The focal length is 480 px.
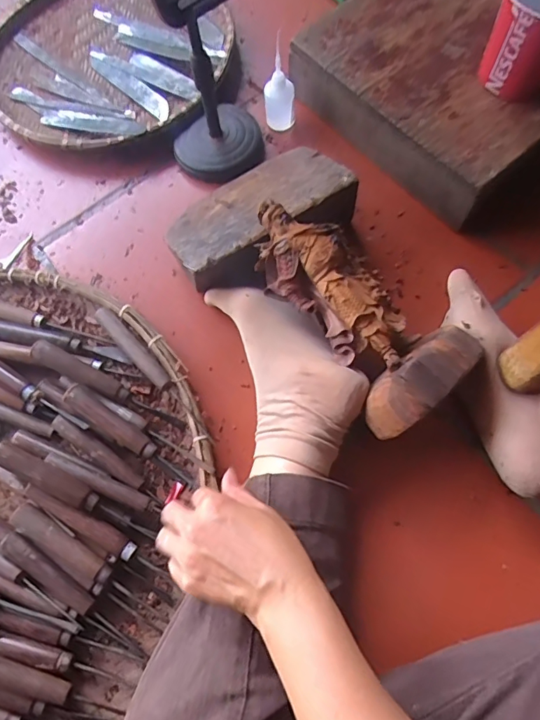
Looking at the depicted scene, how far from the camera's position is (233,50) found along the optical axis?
0.655 meters

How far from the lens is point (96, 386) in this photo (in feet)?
1.593

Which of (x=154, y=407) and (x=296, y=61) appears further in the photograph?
(x=296, y=61)

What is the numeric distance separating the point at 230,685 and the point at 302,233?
36.2cm

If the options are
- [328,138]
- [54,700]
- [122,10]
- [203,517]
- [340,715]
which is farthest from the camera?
[122,10]

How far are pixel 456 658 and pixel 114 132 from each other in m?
0.653

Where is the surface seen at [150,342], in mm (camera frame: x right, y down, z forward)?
(-126, -19, 512)

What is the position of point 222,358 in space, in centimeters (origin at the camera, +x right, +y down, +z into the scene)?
(-5.2, -0.2, 52.4)

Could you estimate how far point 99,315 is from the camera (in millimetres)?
521

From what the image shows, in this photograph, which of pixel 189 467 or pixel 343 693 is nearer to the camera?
pixel 343 693

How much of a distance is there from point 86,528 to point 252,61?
0.627 meters

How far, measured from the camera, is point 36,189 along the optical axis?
2.007 feet

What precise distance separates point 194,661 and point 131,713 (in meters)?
0.058

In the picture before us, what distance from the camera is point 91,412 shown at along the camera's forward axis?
0.469 metres

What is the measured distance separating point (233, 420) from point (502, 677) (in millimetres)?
303

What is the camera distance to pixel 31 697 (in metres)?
0.402

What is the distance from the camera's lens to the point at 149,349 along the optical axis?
0.509m

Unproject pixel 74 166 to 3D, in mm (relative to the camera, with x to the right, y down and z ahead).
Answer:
(-247, -245, 612)

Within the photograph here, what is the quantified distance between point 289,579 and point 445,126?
0.536 m

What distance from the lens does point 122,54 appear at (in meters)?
0.679

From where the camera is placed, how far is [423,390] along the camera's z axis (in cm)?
40.7

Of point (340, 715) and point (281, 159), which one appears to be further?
point (281, 159)

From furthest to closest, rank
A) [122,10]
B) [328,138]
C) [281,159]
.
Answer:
1. [122,10]
2. [328,138]
3. [281,159]
